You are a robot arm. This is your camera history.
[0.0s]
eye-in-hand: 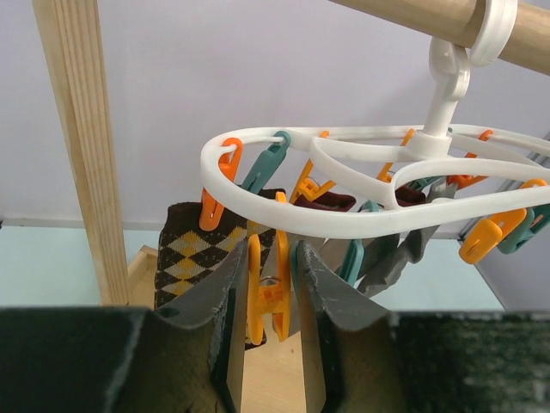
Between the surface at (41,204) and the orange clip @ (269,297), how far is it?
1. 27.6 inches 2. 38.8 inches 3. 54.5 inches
1

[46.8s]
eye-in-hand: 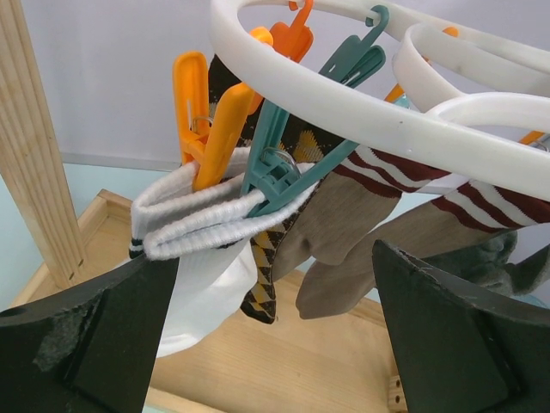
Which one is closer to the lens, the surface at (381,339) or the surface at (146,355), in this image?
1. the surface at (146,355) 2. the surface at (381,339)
1

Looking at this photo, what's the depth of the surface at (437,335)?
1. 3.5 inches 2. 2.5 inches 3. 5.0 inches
1

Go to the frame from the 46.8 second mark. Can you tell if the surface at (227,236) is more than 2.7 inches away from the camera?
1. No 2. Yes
2

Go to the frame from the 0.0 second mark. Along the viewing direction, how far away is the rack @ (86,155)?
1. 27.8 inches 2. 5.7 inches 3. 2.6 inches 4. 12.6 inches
4

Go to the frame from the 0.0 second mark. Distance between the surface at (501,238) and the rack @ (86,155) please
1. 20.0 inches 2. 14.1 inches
2

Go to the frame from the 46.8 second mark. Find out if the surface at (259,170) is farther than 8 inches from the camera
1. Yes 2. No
2

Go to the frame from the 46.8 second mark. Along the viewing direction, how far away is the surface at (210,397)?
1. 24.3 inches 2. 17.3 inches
2

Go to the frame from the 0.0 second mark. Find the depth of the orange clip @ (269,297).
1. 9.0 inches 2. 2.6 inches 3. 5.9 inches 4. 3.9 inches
3

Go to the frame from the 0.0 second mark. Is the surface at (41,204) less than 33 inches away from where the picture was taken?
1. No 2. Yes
2

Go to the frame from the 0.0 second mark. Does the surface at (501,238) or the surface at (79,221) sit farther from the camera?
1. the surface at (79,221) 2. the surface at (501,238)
1

